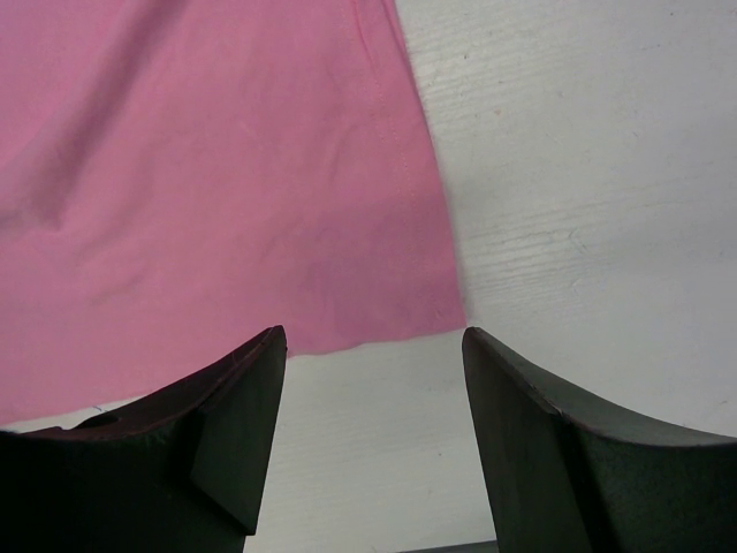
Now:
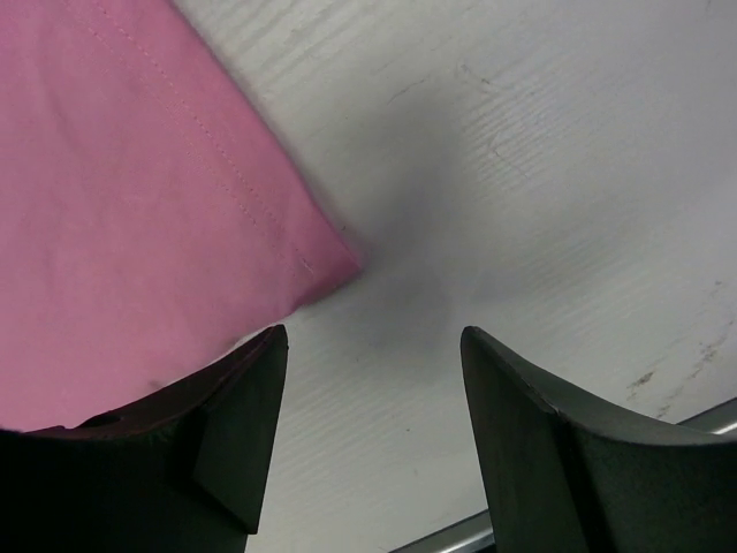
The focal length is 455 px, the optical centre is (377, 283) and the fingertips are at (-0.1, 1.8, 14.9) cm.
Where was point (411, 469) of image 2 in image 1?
[427, 488]
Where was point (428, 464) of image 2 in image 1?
[443, 488]
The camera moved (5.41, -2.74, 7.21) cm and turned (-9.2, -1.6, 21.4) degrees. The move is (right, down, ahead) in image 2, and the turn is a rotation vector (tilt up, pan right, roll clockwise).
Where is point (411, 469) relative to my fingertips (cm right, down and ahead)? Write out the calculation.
Match in image 1: (427, 488)
Lens distortion: small
Without the rotation = (427, 488) rotated by (9.2, 1.6, -21.4) degrees = (492, 375)
Disparity in y = 375 - 469 = -94 px
Pixels from centre = 375 - 283 = 92 px
Depth = (focal length × move down - pixels from centre × move ahead) / disparity = (455 × (-2.74) - 92 × 7.21) / (-94) = (-1246.7 - 663.32) / (-94) = -1910.02 / (-94) = 20.3 cm
Right of the camera = (x - centre x) × depth / focal length = (411 - 377) × 20.3 / 455 = 1.5 cm
Down from the camera = (y - centre y) × depth / focal length = (469 - 283) × 20.3 / 455 = 8.3 cm
From the fingertips = (right, down, depth) - fingertips = (1.5, 8.3, 20.3) - (-0.1, 1.8, 14.9) = (1.6, 6.5, 5.4) cm
Between the fingers? no
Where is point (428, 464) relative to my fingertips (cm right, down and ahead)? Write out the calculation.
Match in image 1: (443, 488)
Lens distortion: small
Without the rotation = (443, 488) rotated by (9.2, 1.6, -21.4) degrees = (506, 370)
Disparity in y = 370 - 464 = -94 px
Pixels from centre = 370 - 283 = 87 px
Depth = (focal length × move down - pixels from centre × move ahead) / disparity = (455 × (-2.74) - 87 × 7.21) / (-94) = (-1246.7 - 627.27) / (-94) = -1873.97 / (-94) = 19.9 cm
Right of the camera = (x - centre x) × depth / focal length = (428 - 377) × 19.9 / 455 = 2.2 cm
Down from the camera = (y - centre y) × depth / focal length = (464 - 283) × 19.9 / 455 = 7.9 cm
From the fingertips = (right, down, depth) - fingertips = (2.2, 7.9, 19.9) - (-0.1, 1.8, 14.9) = (2.3, 6.1, 5.0) cm
Between the fingers? no
